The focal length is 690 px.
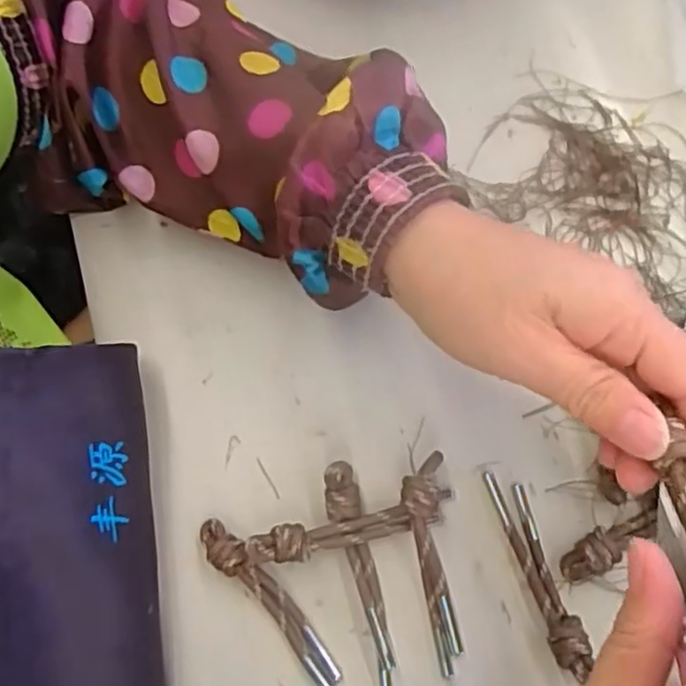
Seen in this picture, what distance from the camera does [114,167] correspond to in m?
0.306

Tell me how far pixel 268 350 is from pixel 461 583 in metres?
0.137

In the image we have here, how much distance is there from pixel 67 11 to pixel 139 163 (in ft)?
0.217

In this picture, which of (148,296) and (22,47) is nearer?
(22,47)

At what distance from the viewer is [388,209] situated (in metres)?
0.239

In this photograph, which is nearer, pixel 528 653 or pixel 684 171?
pixel 528 653

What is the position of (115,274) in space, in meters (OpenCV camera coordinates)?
(-0.117, -0.035, 0.351)

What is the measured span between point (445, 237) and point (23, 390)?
0.542 ft

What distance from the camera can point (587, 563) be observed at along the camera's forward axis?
285mm

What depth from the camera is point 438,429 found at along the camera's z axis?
1.041ft

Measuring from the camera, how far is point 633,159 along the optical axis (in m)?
0.345

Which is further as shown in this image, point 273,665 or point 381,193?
point 273,665

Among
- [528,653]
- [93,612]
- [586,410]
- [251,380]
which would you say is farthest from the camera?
[251,380]

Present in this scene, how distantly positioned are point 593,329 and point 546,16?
0.759 feet

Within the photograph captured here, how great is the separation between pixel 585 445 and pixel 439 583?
8.8 centimetres

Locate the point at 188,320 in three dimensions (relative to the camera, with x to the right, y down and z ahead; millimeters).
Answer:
(-77, -11, 341)

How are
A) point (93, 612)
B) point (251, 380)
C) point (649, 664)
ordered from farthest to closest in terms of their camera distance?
point (251, 380) > point (93, 612) > point (649, 664)

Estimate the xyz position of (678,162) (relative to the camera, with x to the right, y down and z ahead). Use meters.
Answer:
(0.167, -0.090, 0.347)

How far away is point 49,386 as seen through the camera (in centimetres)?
26.4

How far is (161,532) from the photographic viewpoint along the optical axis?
303mm

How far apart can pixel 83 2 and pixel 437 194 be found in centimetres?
17.1

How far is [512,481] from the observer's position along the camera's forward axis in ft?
1.011

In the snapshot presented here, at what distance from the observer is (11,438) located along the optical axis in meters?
0.252
